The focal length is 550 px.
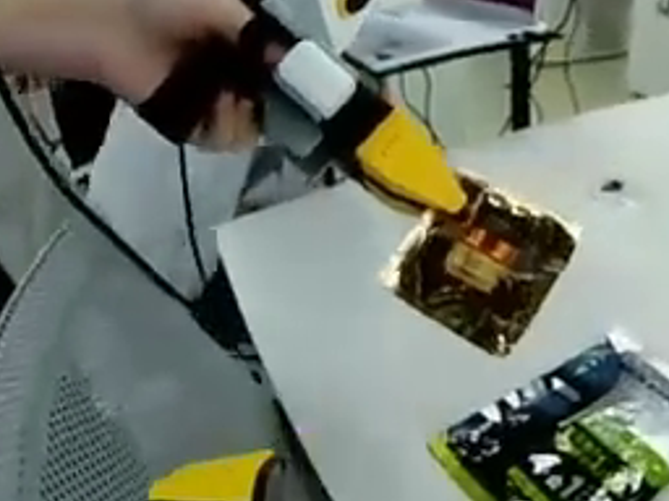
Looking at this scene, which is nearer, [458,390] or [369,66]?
[458,390]

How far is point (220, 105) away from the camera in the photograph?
267 mm

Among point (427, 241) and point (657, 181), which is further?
point (657, 181)

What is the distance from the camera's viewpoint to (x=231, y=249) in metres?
0.568

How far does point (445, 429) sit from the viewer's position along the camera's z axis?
0.318 meters

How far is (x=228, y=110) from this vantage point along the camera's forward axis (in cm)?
26.7

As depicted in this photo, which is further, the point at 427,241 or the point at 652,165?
the point at 652,165

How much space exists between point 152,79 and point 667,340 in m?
0.364

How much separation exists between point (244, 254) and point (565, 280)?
1.015 feet

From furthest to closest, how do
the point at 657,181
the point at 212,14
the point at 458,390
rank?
the point at 657,181, the point at 458,390, the point at 212,14

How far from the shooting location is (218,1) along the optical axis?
0.249 m

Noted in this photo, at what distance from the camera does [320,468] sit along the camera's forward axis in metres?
0.316

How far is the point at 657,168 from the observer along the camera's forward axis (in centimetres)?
54.7

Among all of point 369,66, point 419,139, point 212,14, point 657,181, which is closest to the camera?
point 419,139

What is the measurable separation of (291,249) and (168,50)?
30.0 centimetres

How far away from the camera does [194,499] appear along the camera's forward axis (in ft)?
0.319

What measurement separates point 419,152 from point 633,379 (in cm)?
20.8

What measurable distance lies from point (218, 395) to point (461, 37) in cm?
56.3

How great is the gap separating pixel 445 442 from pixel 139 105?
0.828 feet

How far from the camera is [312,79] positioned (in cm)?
22.4

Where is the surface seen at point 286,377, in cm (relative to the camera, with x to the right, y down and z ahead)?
(-3.9, 8.9, 39.1)

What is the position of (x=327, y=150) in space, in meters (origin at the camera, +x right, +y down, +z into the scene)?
(-0.004, -0.044, 0.247)

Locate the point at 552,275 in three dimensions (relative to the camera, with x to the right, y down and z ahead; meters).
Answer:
(0.085, 0.010, 0.204)
